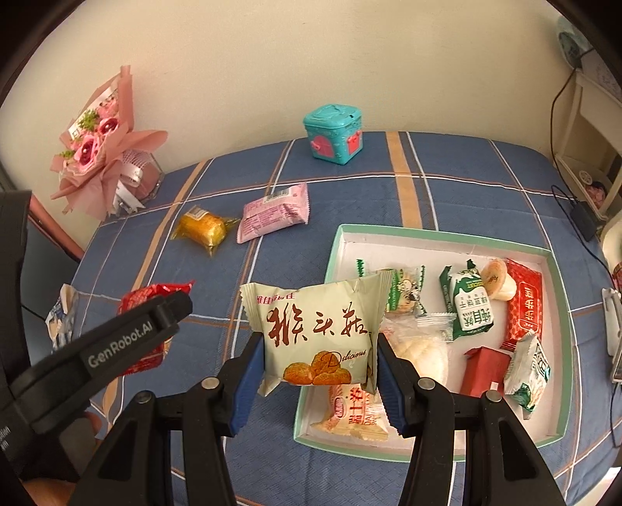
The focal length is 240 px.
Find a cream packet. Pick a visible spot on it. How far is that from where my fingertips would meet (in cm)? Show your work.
Where the fingertips would meet: pixel (317, 339), depth ~ 12.9 cm
Cream packet: pixel (315, 334), depth ~ 10.8 cm
Forward = object depth - fingertip depth = 10.8 - 12.9 = -2.1 cm
Right of the fingertips ~ -0.1 cm
Down from the fingertips ~ -0.8 cm
Total distance = sqrt(forward**2 + right**2 + down**2) = sqrt((-2.1)**2 + (-0.1)**2 + (-0.8)**2) = 2.2 cm
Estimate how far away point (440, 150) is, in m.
0.348
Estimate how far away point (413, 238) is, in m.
0.256
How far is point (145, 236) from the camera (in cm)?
39.4
